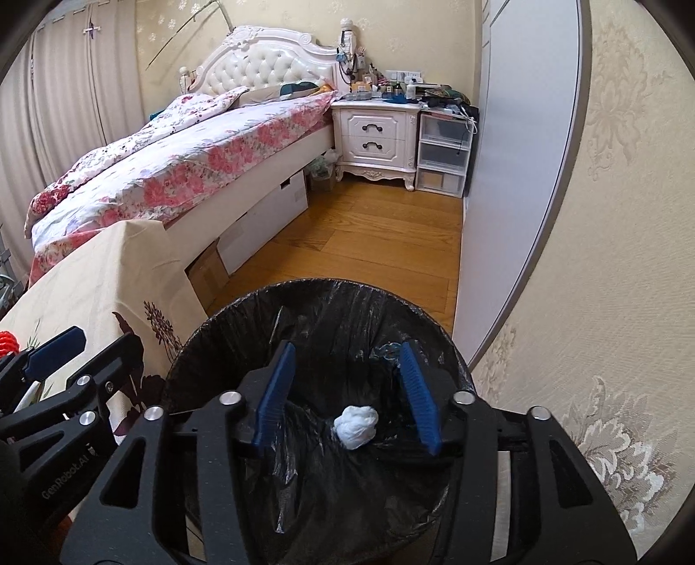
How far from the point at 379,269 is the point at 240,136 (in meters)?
0.796

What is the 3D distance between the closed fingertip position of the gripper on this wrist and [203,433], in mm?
84

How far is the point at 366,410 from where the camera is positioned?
0.246 metres

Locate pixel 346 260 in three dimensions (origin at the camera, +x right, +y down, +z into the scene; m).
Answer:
(-0.008, -0.087, 1.177)

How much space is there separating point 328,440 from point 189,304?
14.78 inches

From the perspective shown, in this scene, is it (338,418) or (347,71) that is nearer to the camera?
(338,418)

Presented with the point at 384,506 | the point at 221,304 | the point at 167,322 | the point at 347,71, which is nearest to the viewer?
the point at 384,506

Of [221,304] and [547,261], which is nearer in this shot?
[547,261]

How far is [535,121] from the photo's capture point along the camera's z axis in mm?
286

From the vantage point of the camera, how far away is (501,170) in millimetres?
552

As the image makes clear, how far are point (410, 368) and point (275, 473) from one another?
19.1cm

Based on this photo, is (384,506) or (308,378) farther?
(308,378)

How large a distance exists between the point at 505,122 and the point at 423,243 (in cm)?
77.7

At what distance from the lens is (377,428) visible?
0.246 metres

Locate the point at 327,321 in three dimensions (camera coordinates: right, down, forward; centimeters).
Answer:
(-2.2, 4.1, 27.1)

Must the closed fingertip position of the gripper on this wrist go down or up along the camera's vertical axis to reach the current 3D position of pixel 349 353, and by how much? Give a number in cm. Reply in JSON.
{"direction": "down", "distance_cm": 3.5}

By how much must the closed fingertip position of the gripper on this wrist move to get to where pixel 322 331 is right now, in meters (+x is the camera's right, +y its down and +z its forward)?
(-0.028, 0.015, 0.142)

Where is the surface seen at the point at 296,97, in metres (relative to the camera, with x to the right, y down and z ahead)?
(-0.338, -1.177, 1.403)

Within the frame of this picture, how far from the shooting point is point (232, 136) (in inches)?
33.14

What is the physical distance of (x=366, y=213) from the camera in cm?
145.1

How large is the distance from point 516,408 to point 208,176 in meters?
1.009

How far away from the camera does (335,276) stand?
1.109m

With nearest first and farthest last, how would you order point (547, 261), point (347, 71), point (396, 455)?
point (396, 455) < point (547, 261) < point (347, 71)

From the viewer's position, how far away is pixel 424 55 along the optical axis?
4.273 ft

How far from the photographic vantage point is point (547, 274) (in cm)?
23.0

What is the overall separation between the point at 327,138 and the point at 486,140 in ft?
3.310

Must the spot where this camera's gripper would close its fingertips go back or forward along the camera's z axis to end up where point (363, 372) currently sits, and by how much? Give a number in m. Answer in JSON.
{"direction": "forward", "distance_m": 0.122}
